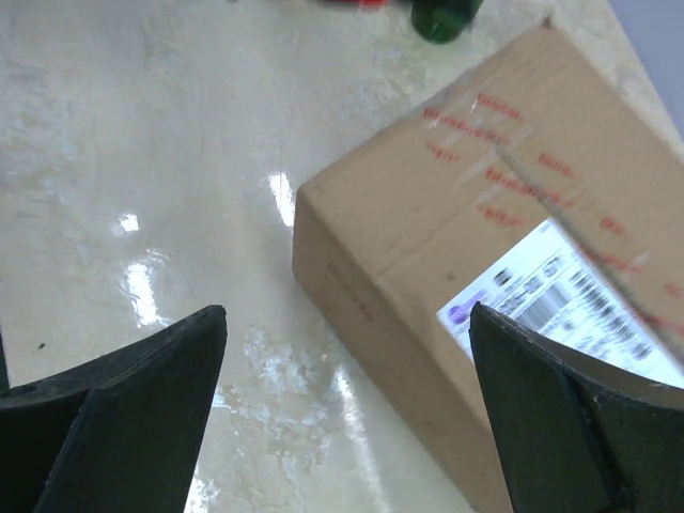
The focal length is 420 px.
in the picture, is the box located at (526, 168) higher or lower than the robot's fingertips higher
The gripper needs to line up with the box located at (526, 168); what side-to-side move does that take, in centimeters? right 8.9
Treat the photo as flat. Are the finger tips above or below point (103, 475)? above
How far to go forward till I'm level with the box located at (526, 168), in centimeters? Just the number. 8.9
